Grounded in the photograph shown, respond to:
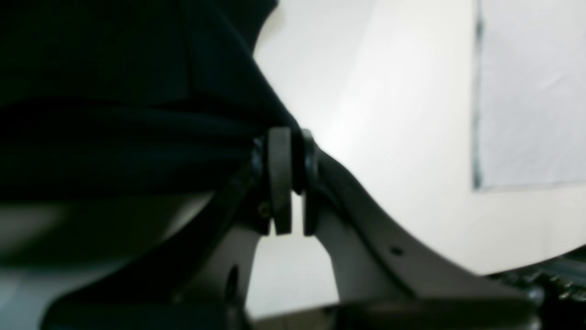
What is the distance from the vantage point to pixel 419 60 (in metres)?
0.256

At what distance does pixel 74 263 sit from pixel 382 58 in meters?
0.290

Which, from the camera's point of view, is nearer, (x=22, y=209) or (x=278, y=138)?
(x=278, y=138)

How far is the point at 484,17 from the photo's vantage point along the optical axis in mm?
289

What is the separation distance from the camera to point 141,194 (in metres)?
0.158

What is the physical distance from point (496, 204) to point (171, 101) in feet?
1.184

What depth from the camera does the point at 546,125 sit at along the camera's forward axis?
1.097 feet

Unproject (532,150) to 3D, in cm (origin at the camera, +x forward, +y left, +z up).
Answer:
(32.4, -31.2, 1.9)

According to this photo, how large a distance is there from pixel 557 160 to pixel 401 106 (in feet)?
0.924

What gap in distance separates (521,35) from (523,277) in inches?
14.65

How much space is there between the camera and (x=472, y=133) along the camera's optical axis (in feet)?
0.932

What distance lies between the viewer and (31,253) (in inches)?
5.83

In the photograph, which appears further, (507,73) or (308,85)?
(507,73)

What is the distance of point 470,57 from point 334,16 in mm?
175

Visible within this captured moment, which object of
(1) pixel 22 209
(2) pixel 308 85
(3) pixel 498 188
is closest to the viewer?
(1) pixel 22 209

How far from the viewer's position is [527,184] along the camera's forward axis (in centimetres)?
31.9

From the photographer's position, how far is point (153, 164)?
155mm

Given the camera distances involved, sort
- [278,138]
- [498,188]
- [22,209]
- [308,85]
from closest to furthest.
[278,138] < [22,209] < [308,85] < [498,188]

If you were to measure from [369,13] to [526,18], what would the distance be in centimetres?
25.0

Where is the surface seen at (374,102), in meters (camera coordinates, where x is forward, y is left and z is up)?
(0.238, -0.077, 0.059)

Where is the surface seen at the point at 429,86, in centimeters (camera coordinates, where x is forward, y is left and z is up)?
(26.1, -14.1, 8.2)

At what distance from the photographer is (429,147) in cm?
26.2

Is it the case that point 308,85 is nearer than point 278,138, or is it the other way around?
point 278,138
